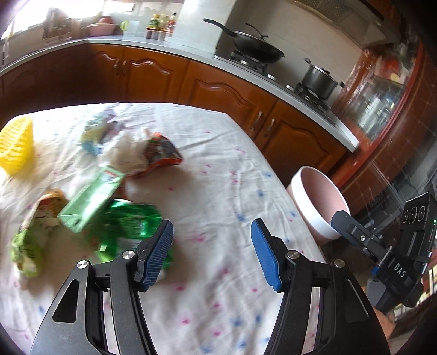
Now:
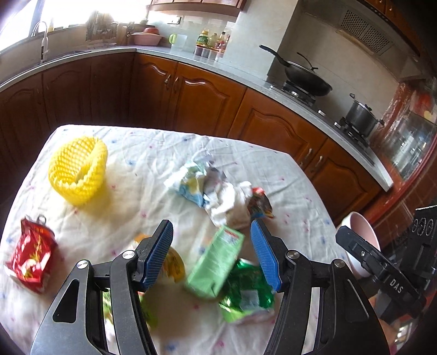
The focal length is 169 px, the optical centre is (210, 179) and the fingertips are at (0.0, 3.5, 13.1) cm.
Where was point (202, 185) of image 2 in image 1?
[100, 136]
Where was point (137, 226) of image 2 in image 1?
[48, 183]
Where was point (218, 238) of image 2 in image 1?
[97, 179]
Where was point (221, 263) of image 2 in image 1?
[93, 201]
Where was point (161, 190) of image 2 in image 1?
[73, 151]
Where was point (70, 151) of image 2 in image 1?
[9, 130]
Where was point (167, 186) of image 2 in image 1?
[78, 147]
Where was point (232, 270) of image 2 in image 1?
[106, 209]
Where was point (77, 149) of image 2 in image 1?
[14, 129]
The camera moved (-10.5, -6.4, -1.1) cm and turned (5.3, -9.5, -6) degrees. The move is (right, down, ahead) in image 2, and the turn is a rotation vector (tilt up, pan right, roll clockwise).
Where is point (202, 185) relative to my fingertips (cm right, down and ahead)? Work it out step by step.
In image 1: (100, 136)
Lens distortion: too large to triangulate
Depth by eye ≈ 23.4 cm
Right of the camera = (x − centre x) × depth / focal length = (202 − 210) × 23.4 / 169 = -1.1 cm
Down from the camera = (y − centre y) × depth / focal length = (185 − 179) × 23.4 / 169 = 0.8 cm
From the fingertips = (right, down, depth) − fingertips = (-1.1, 0.8, 23.4) − (0.0, 3.5, 13.1) = (-1.1, -2.7, 10.3) cm
If I closed now, would that point be between the fingertips? no
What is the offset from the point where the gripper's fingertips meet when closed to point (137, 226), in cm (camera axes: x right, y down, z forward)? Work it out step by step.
In image 1: (48, 183)
Lens distortion: too large to triangulate
Depth by eye ≈ 20.2 cm
Right of the camera ≈ -9.6 cm
Down from the camera ≈ 6.2 cm
From the fingertips = (right, down, depth) − fingertips = (-9.6, 6.2, 20.2) − (0.0, 3.5, 13.1) = (-9.6, 2.7, 7.1) cm
If I closed now, would that point be between the fingertips? no
